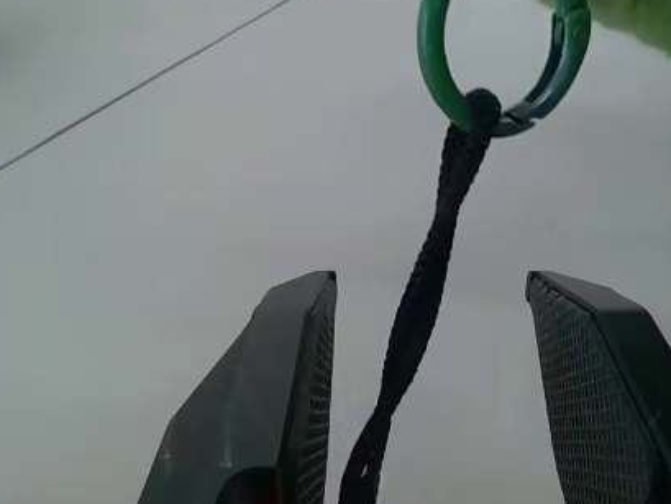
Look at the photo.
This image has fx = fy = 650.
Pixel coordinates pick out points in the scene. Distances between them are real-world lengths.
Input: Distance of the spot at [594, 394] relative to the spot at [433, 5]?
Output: 55 millimetres
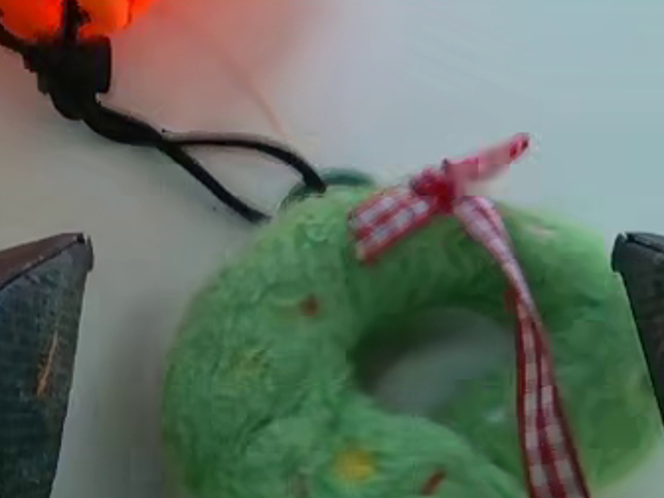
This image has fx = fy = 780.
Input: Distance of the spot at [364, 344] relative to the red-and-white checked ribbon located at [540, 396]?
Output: 29 millimetres
